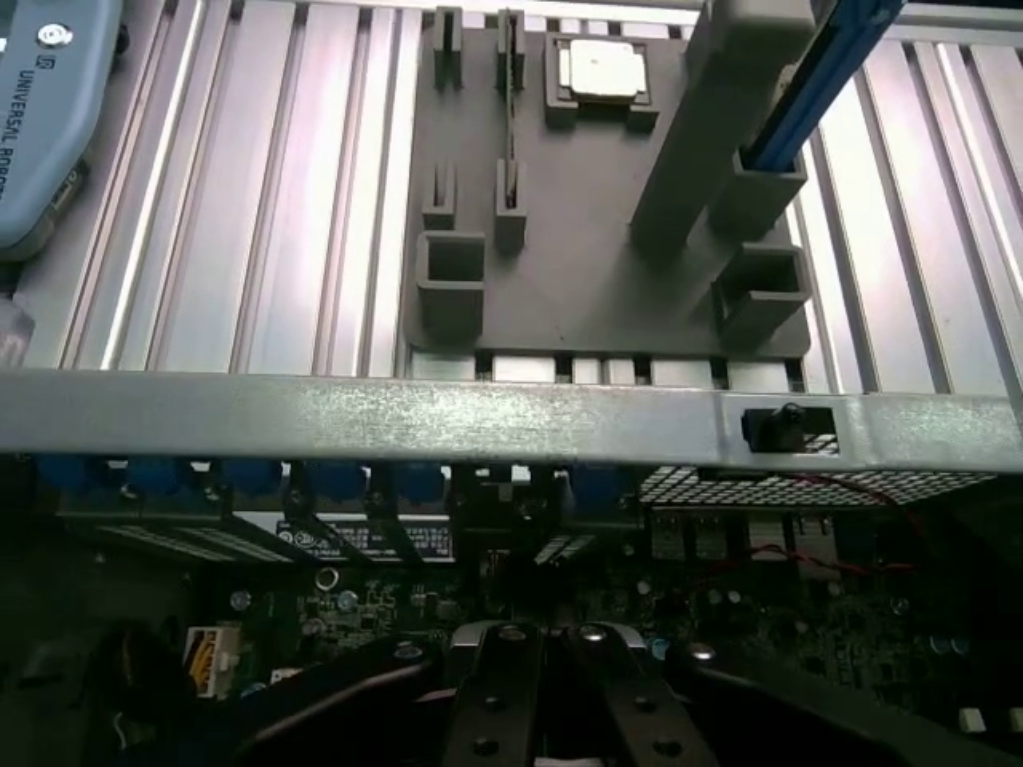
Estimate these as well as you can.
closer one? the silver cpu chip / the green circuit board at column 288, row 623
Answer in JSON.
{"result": "green circuit board"}
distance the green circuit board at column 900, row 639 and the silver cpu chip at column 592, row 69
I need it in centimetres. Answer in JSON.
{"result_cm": 32.6}
